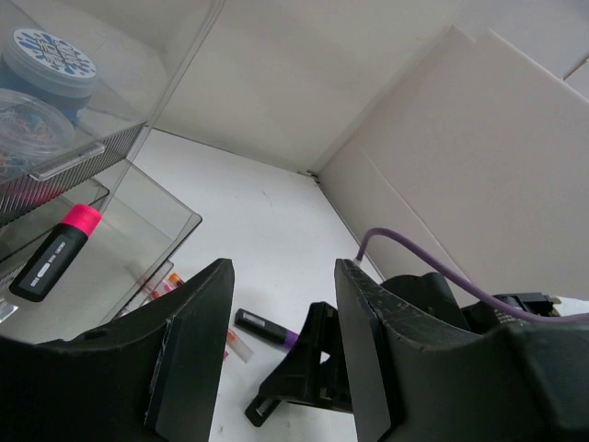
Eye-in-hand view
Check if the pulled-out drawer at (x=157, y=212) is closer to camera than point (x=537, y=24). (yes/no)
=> yes
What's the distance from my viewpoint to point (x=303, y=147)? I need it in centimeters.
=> 94.3 centimeters
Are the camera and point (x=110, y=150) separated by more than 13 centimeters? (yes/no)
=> yes
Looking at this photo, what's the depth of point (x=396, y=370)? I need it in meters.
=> 0.062 meters
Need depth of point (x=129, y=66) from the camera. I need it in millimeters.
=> 309 millimeters
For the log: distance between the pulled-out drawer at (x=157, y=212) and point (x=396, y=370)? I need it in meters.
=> 0.373 meters
